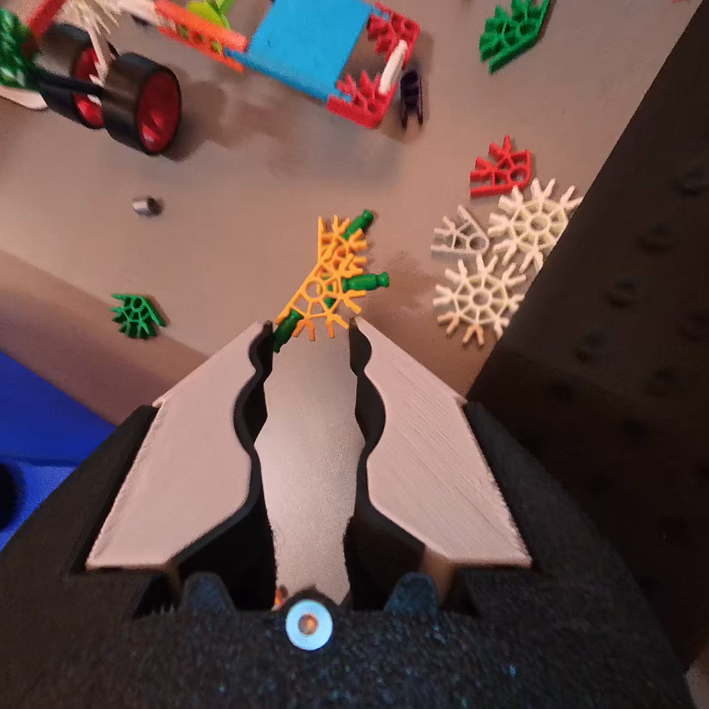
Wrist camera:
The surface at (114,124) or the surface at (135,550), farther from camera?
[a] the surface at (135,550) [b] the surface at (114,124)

[b] the surface at (114,124)

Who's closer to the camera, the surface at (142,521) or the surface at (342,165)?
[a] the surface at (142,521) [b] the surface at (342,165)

[a] the surface at (142,521)

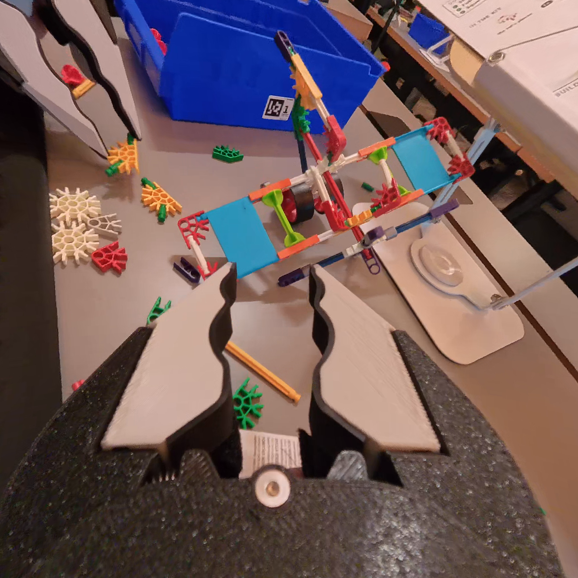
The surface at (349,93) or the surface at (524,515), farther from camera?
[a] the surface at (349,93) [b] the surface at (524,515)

[a] the surface at (349,93)

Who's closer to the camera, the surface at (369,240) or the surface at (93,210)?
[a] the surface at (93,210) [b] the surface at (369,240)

[b] the surface at (369,240)

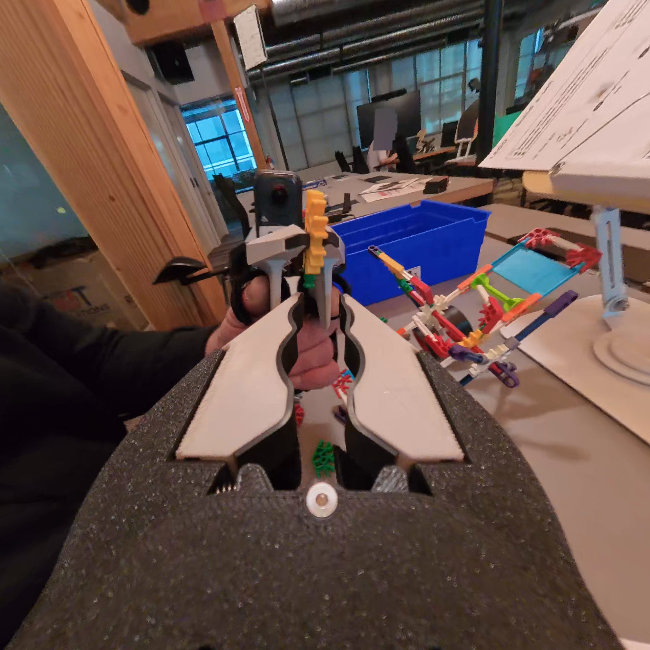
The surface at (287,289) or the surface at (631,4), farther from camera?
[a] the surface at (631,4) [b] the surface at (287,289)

[a] the surface at (631,4)

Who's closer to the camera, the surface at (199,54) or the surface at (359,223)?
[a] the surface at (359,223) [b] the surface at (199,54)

[a] the surface at (359,223)

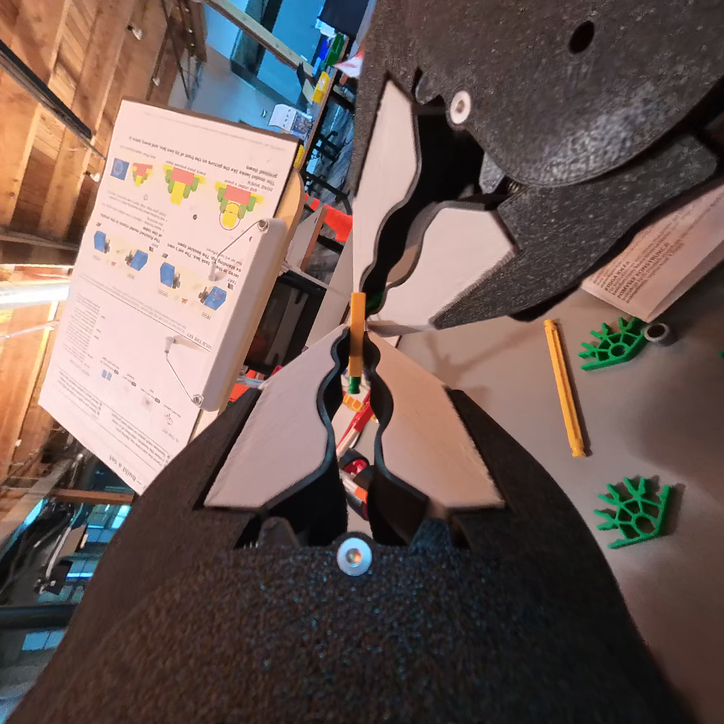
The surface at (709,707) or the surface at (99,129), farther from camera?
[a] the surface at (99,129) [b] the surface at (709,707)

[a] the surface at (99,129)

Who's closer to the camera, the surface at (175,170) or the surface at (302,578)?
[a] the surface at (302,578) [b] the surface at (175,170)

[a] the surface at (302,578)

